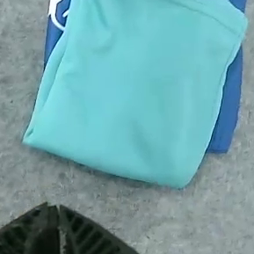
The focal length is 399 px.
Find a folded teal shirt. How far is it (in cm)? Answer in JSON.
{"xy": [145, 73], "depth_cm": 31.0}
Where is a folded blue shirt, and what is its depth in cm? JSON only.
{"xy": [229, 108], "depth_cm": 36.1}
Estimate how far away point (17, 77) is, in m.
0.306
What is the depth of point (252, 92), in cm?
40.1
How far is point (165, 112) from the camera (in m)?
0.315
